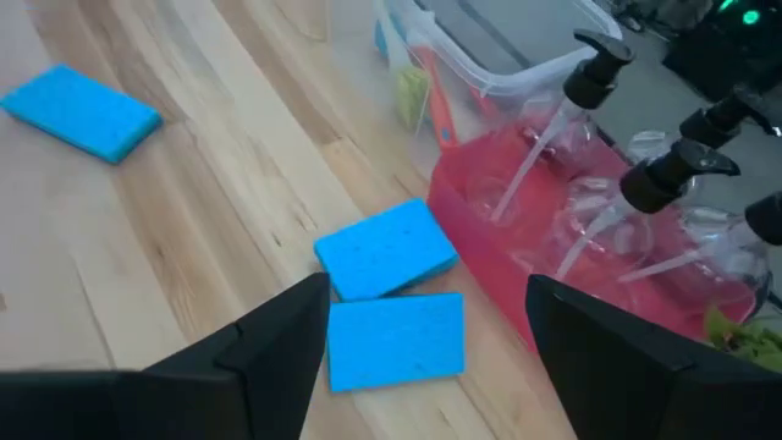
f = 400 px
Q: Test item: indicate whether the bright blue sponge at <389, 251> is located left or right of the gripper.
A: Should be left.
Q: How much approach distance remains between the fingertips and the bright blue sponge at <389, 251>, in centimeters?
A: 19.8 cm or so.
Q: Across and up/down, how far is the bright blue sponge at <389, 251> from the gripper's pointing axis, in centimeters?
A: You'd move 1.3 cm left and 8.0 cm down.
